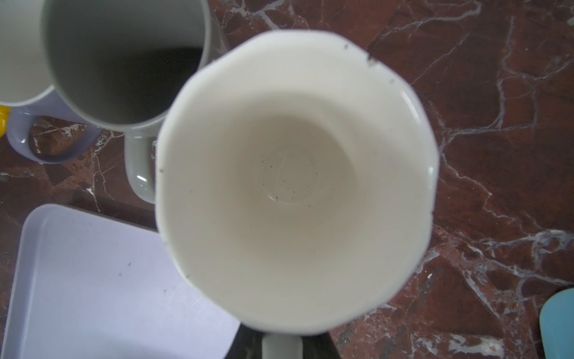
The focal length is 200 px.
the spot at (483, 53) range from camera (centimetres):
18.7
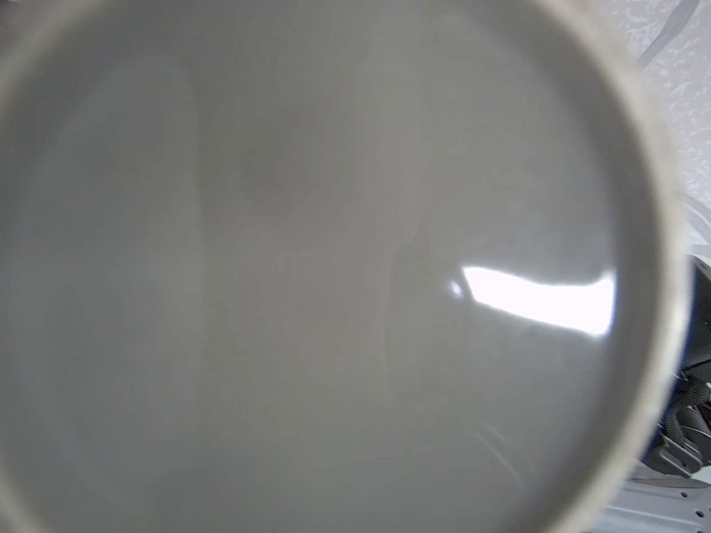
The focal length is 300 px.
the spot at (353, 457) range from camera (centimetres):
7.6
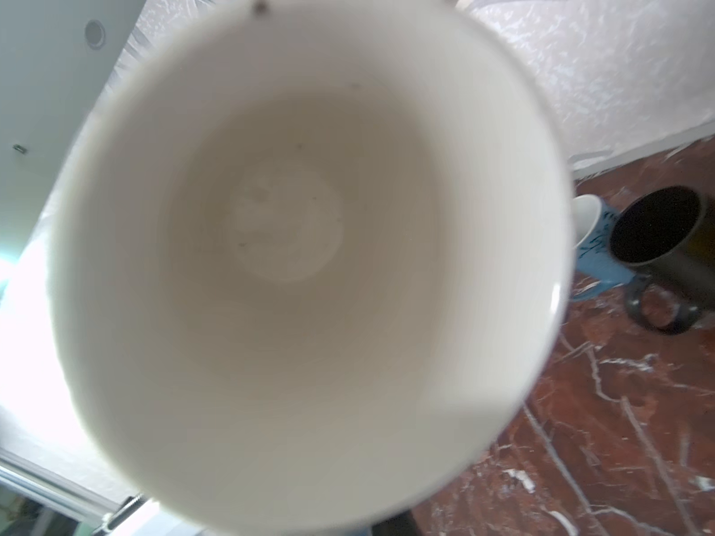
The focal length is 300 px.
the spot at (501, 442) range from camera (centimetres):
48.1
